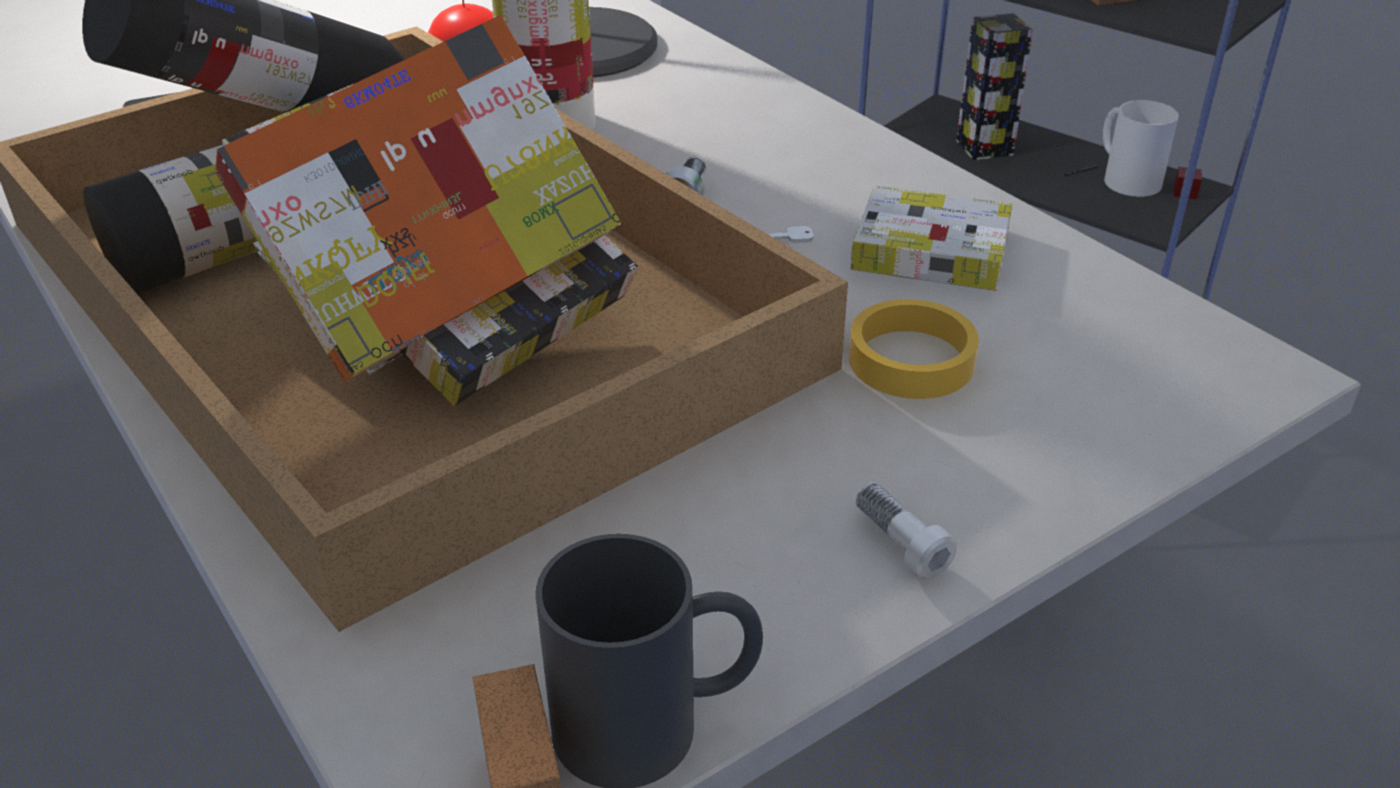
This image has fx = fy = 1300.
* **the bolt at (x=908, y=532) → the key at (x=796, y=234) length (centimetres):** 38.4
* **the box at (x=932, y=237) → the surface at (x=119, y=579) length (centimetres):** 159.3
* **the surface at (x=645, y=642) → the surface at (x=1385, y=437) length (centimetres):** 217.5
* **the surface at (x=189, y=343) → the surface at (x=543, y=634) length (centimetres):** 48.8
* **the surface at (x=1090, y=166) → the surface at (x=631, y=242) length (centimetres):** 112.5
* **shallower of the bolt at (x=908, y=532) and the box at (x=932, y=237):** bolt
